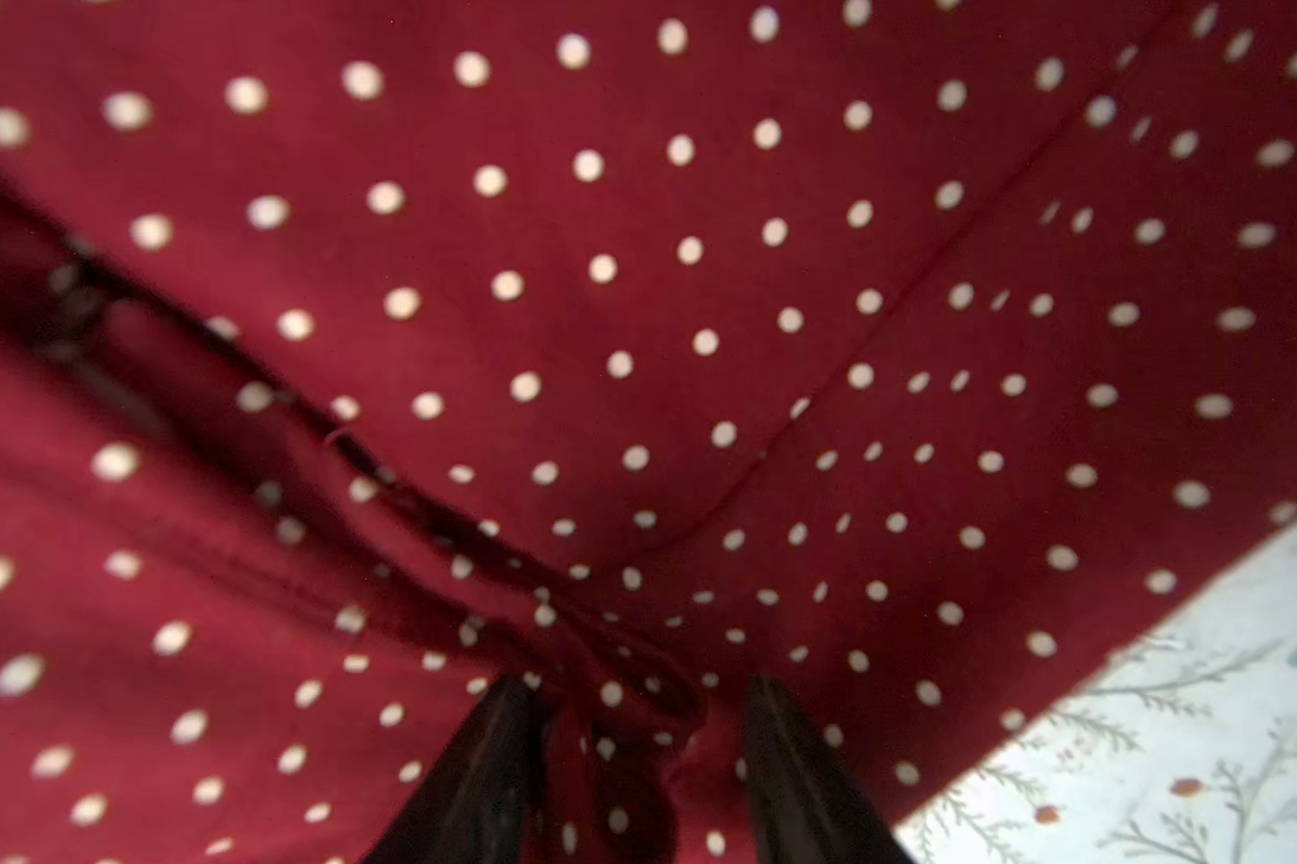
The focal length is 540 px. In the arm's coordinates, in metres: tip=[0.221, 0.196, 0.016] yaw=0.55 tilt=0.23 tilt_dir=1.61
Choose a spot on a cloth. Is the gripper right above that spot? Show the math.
Cloth: pixel (638, 322)
Where the gripper would land: (651, 711)
Offset right in the picture ~ -0.002 m
Offset up in the picture ~ 0.063 m
Picture right, in the arm's axes = (cos(yaw), sin(yaw)) = (cos(0.55), sin(0.55)) = (0.853, 0.523)
Picture up, in the arm's axes = (-sin(yaw), cos(yaw)) = (-0.523, 0.853)
Move = offset right * picture right + offset up * picture up = -0.002 * (0.853, 0.523) + 0.063 * (-0.523, 0.853) = (-0.035, 0.053) m
Goal = tip + move = (0.221, 0.196) + (-0.035, 0.053) = (0.186, 0.249) m
Length of the move = sqrt((-0.035)**2 + 0.053**2) = 0.064 m
Lined up (within 0.02 m)? 0.064 >= 0.02, so no
